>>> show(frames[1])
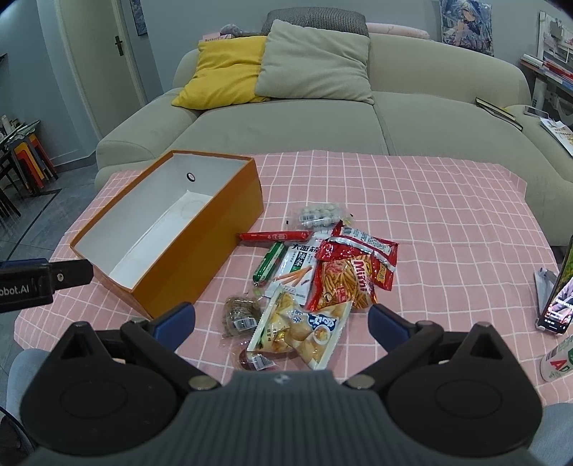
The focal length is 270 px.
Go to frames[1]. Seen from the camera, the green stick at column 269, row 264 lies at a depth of 0.397 m.
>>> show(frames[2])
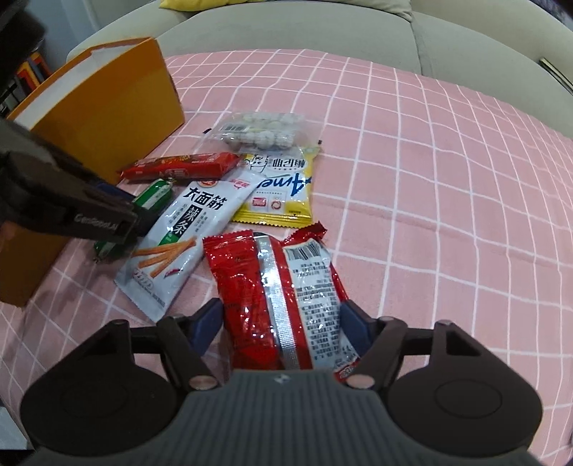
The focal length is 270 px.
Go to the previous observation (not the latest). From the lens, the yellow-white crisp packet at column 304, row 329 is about 0.281 m away.
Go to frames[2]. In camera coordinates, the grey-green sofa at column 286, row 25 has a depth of 0.421 m.
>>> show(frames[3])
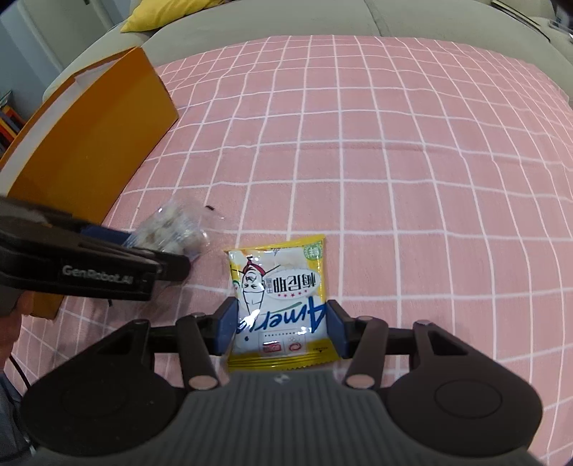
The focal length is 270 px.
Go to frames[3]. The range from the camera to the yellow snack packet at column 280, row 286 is 0.145 m.
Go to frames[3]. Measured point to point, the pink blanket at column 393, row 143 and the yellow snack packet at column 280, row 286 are 0.165 m apart.
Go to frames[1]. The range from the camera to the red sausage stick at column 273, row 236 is 0.420 m.
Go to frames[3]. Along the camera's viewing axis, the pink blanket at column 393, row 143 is 0.214 m out.
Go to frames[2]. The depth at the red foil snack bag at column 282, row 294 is 0.131 m.
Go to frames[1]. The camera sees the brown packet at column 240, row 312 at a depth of 0.336 m.
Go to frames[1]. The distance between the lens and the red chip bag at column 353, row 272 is 0.334 m.
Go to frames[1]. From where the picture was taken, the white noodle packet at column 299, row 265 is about 0.398 m away.
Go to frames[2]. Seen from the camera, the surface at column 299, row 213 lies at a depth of 0.194 m.
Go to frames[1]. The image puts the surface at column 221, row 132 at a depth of 0.780 m.
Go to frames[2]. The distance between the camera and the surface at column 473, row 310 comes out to 0.154 m.
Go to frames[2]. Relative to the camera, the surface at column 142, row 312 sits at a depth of 0.171 m.
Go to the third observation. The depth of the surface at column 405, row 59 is 0.278 m.
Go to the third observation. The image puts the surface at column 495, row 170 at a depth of 0.183 m.
